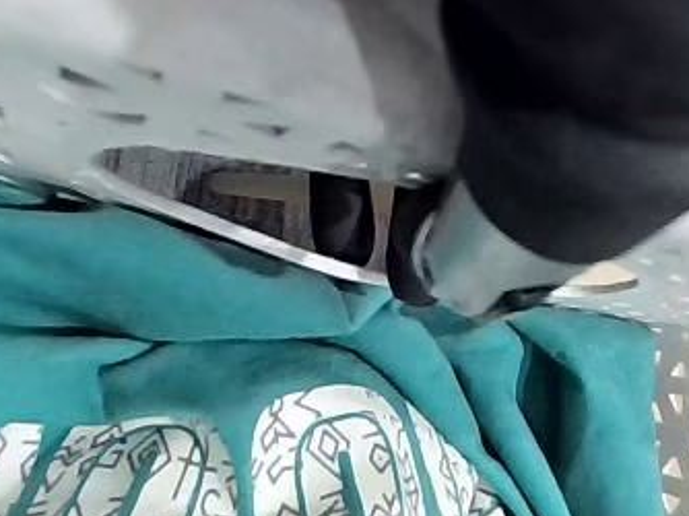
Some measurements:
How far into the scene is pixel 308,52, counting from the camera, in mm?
roughly 62 millimeters
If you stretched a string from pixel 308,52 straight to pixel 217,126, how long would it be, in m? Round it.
roughly 0.02 meters
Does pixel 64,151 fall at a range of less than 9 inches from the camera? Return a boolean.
true
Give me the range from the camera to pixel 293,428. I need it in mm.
roughly 137 millimeters
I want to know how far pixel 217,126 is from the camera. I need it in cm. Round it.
roughly 8 centimeters
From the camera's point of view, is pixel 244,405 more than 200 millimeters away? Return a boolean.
false
